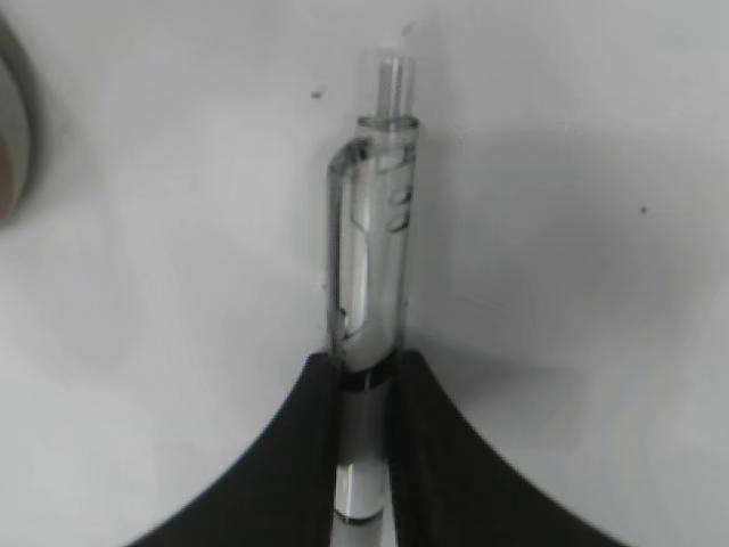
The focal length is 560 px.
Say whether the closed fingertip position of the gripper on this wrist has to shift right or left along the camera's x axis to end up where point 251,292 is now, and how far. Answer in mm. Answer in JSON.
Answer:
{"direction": "left", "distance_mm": 24}

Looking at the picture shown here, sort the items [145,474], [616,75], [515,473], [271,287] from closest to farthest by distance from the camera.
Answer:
1. [515,473]
2. [616,75]
3. [271,287]
4. [145,474]

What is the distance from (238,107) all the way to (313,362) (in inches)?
2.04

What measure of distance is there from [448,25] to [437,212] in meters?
0.034

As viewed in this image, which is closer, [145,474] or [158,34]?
[158,34]

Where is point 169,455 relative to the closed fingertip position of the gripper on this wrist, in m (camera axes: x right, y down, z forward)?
(-0.047, 0.024, 0.015)

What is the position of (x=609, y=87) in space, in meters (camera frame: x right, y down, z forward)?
(0.042, -0.029, 0.098)

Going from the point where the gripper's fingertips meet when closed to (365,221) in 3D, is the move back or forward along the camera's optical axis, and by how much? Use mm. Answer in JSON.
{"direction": "back", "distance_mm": 20}

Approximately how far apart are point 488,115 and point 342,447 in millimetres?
70

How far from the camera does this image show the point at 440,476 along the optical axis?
0.074 metres

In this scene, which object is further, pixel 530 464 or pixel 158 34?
pixel 530 464

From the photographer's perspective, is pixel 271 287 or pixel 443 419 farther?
pixel 271 287

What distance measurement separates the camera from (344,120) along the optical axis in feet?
0.344

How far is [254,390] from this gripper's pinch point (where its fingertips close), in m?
0.026

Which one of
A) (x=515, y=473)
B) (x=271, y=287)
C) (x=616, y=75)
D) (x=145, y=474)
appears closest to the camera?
(x=515, y=473)

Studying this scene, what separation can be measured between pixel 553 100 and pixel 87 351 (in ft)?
0.371

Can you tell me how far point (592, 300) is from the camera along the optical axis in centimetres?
11.1

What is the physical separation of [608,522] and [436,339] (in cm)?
5.9

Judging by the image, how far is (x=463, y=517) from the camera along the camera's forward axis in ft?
0.210

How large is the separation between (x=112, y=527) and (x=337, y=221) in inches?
4.23

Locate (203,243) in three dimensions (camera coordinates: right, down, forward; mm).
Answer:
(-34, -2, 117)

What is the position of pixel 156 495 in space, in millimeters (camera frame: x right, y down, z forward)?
(-53, 61, 141)

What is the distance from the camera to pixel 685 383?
114 mm

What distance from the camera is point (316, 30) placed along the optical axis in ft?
0.329

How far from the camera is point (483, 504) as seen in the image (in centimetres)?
6.7

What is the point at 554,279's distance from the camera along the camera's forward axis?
0.111 metres

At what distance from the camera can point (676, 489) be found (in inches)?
4.83
